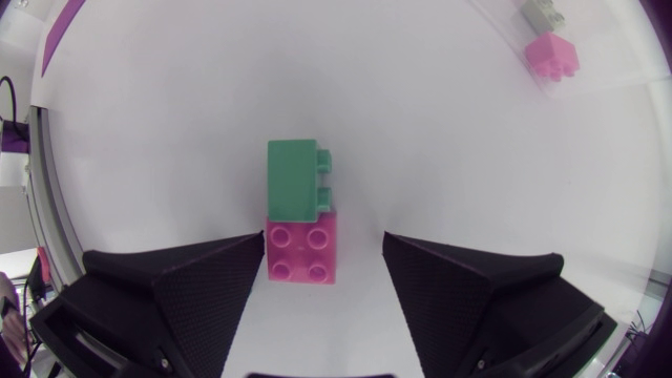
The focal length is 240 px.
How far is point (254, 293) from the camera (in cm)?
12.3
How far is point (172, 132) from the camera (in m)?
0.127
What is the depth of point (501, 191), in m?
0.113
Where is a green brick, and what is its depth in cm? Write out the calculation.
Position in the image: (299, 198)
Edge pixels: (299, 140), (299, 222)
Apparent size = 222 − 140 = 82 px
Physical size ≈ 3.1 cm
Distance from the camera = focal length × physical size / apparent size = 240 × 3.1 / 82 = 9.1 cm
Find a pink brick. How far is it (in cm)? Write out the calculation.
Position in the image: (299, 242)
Edge pixels: (267, 248), (335, 248)
Apparent size = 335 − 267 = 68 px
Physical size ≈ 3.0 cm
Distance from the camera = focal length × physical size / apparent size = 240 × 3.0 / 68 = 10.6 cm
